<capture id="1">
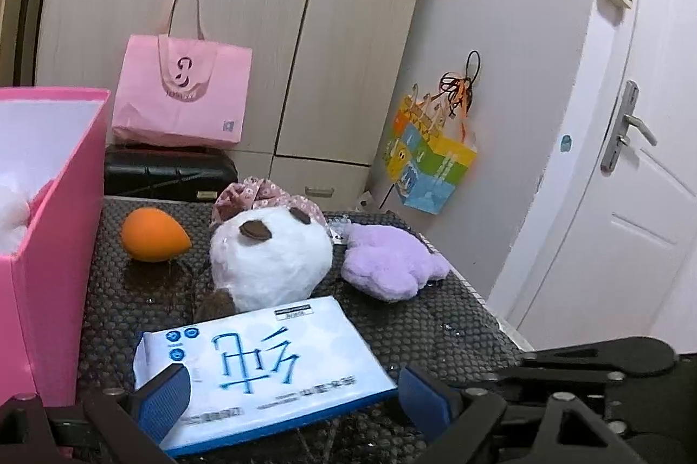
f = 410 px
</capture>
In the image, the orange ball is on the left.
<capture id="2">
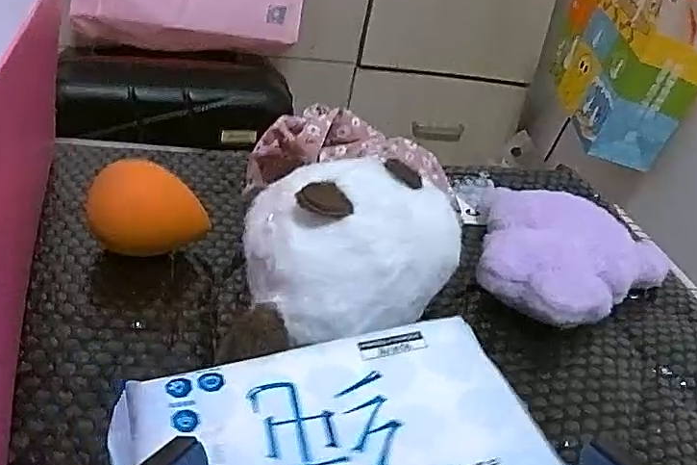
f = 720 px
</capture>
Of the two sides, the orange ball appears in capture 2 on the left.
